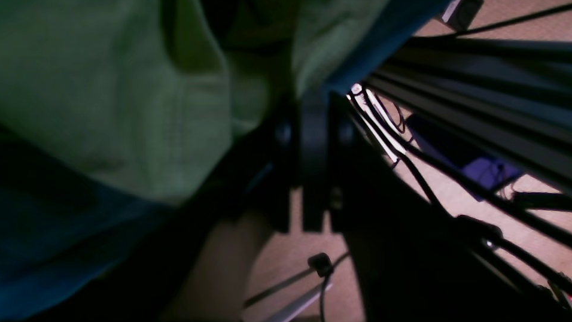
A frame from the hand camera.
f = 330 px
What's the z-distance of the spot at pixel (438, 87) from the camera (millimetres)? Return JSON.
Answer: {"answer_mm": 233}
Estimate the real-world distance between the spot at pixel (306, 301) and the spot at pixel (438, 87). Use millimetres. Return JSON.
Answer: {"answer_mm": 975}
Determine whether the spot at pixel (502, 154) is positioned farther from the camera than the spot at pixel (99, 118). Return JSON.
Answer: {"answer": true}
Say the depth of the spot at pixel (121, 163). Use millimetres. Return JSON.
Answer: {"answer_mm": 134}
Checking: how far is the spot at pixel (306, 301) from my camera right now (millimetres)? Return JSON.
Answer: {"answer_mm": 1065}
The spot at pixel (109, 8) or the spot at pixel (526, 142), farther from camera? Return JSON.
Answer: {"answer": "spot at pixel (526, 142)"}
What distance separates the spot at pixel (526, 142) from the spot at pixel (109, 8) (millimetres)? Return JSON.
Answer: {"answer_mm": 202}
